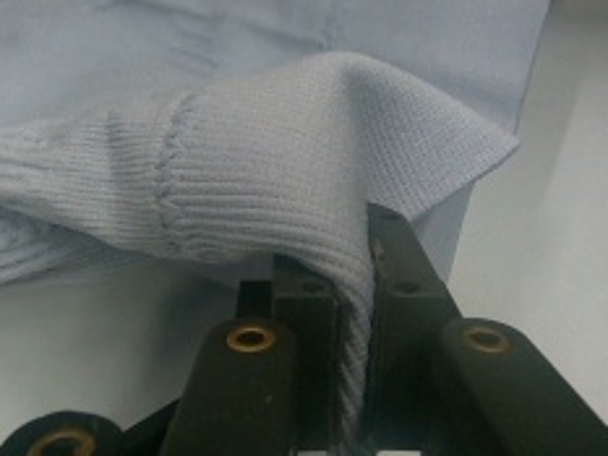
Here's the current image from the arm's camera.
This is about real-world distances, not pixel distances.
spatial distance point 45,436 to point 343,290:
45 mm.
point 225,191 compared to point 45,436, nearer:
Point 45,436.
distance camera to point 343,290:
87 mm.
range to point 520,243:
185 mm.
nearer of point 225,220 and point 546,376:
Point 546,376.
